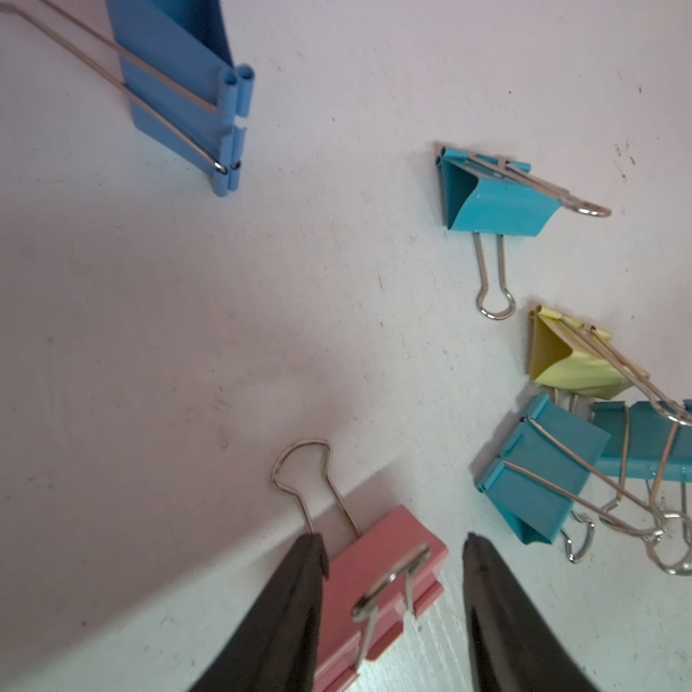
1. Aligning with the lone teal clip located at [497, 200]. Lateral correction? Vertical correction? A rough figure will do.
Right by 4 cm, then up by 6 cm
2. Determine the left-right offset of the blue clip located at [175, 76] from the fingertips. A rough figure will do.
Left by 5 cm
3. camera to the lone teal clip located at [497, 200] distance pls
A rough figure will do.
16 cm
4. Could you estimate how far the pink clip located at [373, 592] is from the fingertips of the gripper? A rough figure will do.
2 cm
